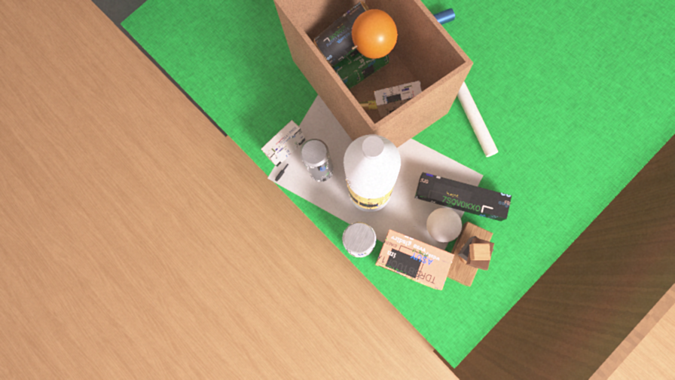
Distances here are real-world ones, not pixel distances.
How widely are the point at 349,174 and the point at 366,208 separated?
0.650 feet

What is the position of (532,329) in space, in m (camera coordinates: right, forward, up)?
(0.466, 1.025, -0.335)

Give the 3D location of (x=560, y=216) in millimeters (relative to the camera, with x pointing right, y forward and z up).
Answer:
(446, 858, -54)

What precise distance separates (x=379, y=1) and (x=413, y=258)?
20.06 inches

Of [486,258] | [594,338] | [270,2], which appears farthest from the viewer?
[270,2]

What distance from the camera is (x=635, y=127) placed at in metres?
0.89

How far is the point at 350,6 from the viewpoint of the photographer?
899mm

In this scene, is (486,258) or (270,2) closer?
(486,258)

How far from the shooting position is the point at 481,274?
0.84 meters

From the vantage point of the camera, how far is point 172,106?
1.84 meters

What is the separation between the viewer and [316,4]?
82.4 centimetres

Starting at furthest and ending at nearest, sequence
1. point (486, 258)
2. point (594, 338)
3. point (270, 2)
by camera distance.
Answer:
1. point (270, 2)
2. point (594, 338)
3. point (486, 258)

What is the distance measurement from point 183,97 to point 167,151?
0.24 metres

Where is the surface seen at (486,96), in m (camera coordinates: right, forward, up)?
(0.319, 0.918, 0.201)

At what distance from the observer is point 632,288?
810 millimetres

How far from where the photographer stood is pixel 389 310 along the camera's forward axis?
1623 millimetres

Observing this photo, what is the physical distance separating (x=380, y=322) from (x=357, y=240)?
94.3 cm

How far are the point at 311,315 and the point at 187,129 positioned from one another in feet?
3.05

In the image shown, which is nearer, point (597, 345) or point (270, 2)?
point (597, 345)

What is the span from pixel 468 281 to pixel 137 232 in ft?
4.63

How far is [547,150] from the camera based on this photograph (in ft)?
2.91

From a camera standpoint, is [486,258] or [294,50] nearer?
[486,258]

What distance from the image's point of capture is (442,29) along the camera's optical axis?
715mm
